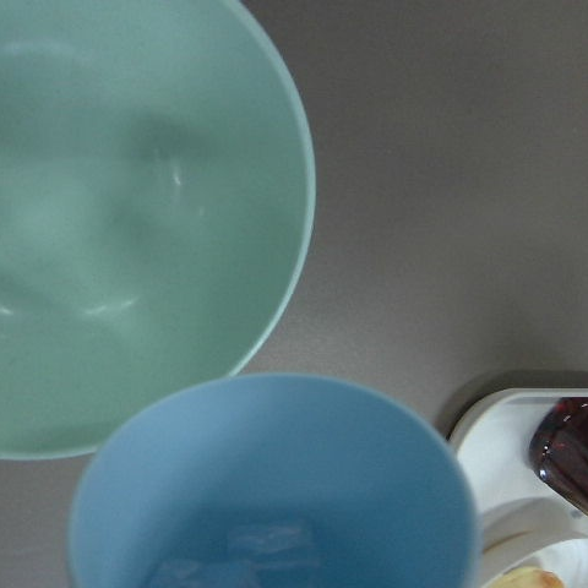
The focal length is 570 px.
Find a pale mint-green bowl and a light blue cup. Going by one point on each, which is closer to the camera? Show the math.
Pale mint-green bowl: pixel (75, 178), depth ≈ 18.7 cm
Light blue cup: pixel (230, 452), depth ≈ 15.5 cm
Comparison: 15.5 < 18.7
Answer: light blue cup
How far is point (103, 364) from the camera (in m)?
0.191
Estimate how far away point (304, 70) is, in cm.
20.6
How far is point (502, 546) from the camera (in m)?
0.369
